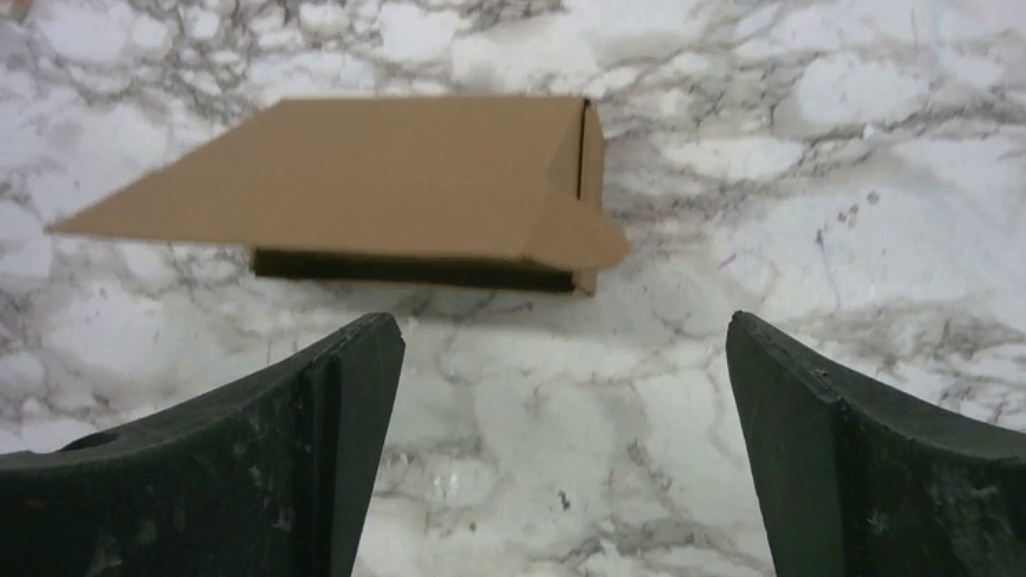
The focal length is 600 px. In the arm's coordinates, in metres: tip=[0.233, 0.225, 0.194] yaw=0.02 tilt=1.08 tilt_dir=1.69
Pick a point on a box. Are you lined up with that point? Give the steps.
Box: at (413, 190)
Where the gripper would land if lowered vertically: (636, 350)
Offset right in the image ≈ -0.069 m
Offset up in the image ≈ 0.056 m
Image right, in the arm's axes = (cos(yaw), sin(yaw)) = (cos(0.02), sin(0.02)) = (1.000, 0.020)
Image up, in the arm's axes = (-sin(yaw), cos(yaw)) = (-0.020, 1.000)
Move = offset right × image right + offset up × image up = -0.069 × (1.000, 0.020) + 0.056 × (-0.020, 1.000) = (-0.070, 0.055) m
Goal = tip + move = (0.233, 0.225) + (-0.070, 0.055) = (0.163, 0.280) m
Distance to move = √((-0.070)² + 0.055²) = 0.089 m
Lined up (within 0.02 m)? 0.089 ≥ 0.02, so no
